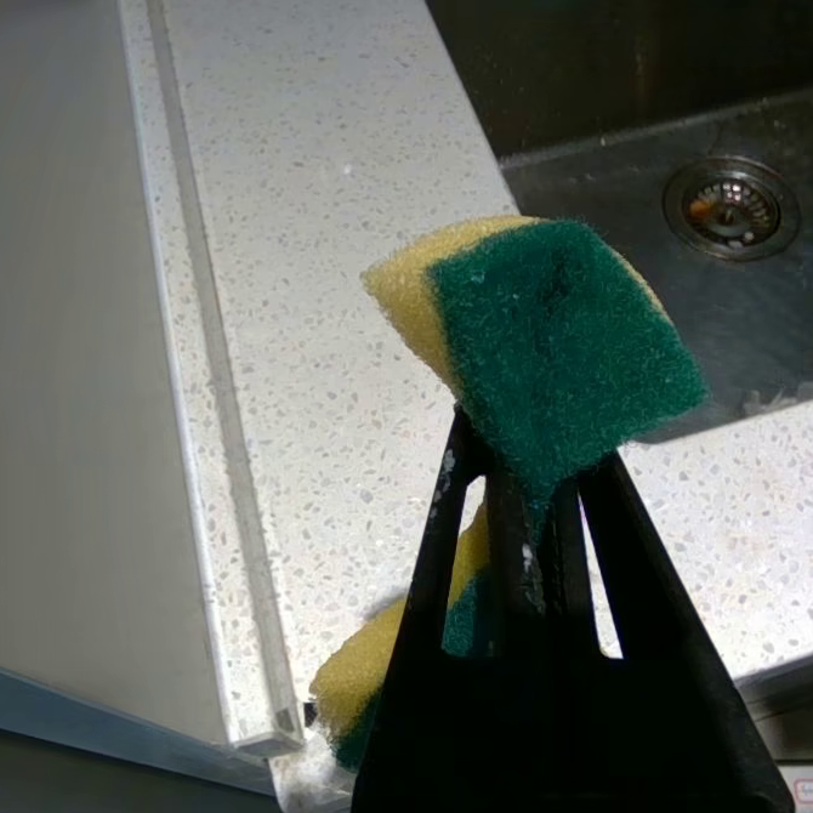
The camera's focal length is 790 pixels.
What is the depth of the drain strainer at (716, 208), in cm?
67.1
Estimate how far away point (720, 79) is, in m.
0.684
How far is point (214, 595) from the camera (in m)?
0.268
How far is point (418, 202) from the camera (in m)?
0.385
